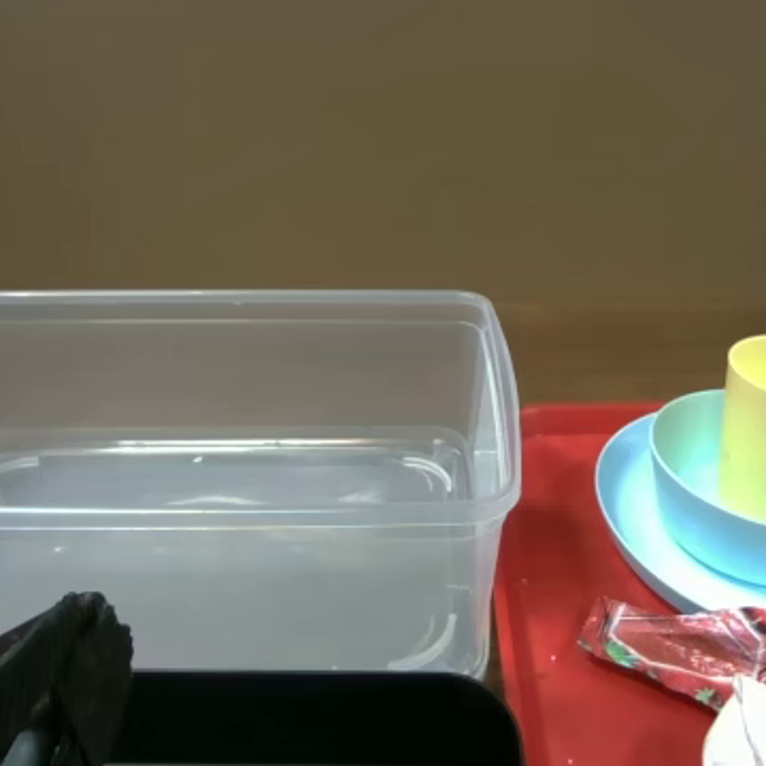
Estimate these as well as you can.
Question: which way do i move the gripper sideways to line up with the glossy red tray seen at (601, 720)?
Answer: Right.

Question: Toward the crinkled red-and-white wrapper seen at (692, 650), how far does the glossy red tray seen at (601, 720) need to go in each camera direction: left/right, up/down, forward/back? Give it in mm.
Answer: Right 41 mm, then up 22 mm, then forward 14 mm.

